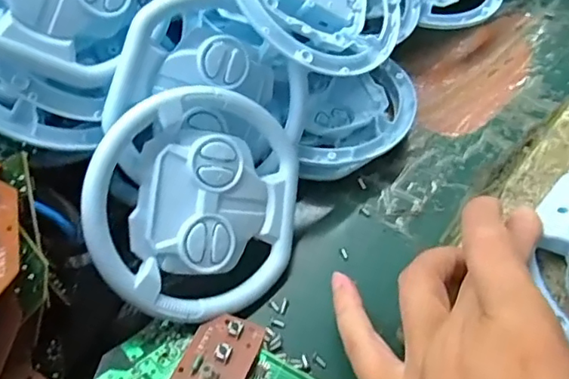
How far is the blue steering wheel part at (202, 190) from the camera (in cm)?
25.4
